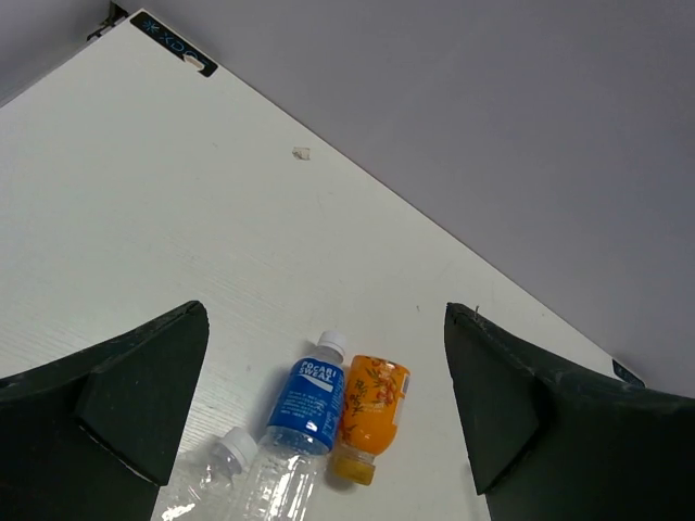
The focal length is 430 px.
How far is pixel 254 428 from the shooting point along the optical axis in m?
0.402

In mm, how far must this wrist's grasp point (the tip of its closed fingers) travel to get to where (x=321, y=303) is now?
356

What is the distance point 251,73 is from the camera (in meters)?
0.578

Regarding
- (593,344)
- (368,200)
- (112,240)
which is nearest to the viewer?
(112,240)

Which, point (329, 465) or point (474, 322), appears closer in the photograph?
point (474, 322)

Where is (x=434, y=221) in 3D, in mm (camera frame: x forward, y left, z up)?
(689, -154, 69)

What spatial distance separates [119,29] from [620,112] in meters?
0.603

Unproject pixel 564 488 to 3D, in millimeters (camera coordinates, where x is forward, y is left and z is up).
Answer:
(70, -37, -37)

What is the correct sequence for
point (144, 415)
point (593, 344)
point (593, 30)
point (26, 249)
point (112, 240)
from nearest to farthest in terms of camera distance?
point (144, 415), point (26, 249), point (112, 240), point (593, 30), point (593, 344)

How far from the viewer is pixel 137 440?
100 millimetres

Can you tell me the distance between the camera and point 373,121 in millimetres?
583

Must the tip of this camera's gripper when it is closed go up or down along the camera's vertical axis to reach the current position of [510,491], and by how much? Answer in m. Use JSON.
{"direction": "down", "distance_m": 0.031}

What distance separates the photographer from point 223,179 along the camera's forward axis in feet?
1.647

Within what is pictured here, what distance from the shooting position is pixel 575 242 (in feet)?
2.117

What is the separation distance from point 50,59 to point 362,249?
0.421 m

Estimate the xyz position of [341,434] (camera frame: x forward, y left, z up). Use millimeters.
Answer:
(415, -2, -166)

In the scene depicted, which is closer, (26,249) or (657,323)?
(26,249)

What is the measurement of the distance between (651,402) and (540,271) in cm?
71.0

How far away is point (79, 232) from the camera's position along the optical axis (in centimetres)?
38.9

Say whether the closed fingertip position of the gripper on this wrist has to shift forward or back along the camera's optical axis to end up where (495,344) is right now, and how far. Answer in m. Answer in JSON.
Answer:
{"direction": "back", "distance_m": 0.048}

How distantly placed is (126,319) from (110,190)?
0.445ft

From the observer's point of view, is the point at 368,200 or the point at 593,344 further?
the point at 593,344

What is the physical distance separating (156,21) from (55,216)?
31.9 centimetres

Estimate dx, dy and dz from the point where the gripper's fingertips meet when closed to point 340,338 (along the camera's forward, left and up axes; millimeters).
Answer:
(293, -7, -59)

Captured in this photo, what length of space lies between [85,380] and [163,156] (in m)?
0.441

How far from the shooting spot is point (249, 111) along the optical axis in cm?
57.1

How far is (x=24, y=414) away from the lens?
6.5 centimetres
